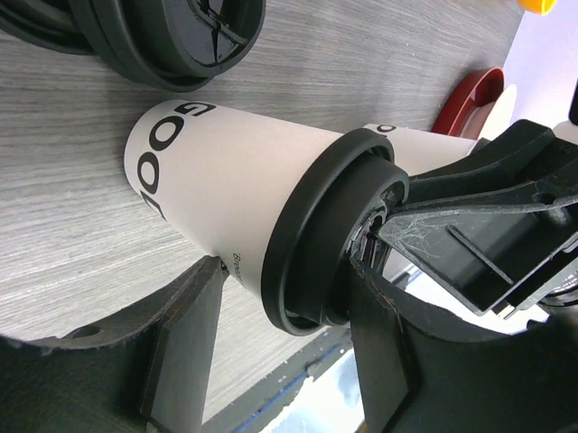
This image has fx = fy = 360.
How far off is the spot at pixel (147, 394) from whoever took this picture? Use centimetres.
Answer: 7
What distance is the spot at pixel (127, 258) from the camera at? Use centimetres.
Answer: 21
The spot at pixel (318, 174) — depth? Use centimetres.
Answer: 12
The spot at pixel (526, 299) vs the spot at pixel (374, 122): is the first one nearer the camera?
Answer: Yep
What distance separates the spot at pixel (404, 168) from the camera? Use centimetres.
Answer: 32
Length of the straight line joining the spot at pixel (318, 174) and the spot at pixel (526, 299)? Use centimetres.
Answer: 15
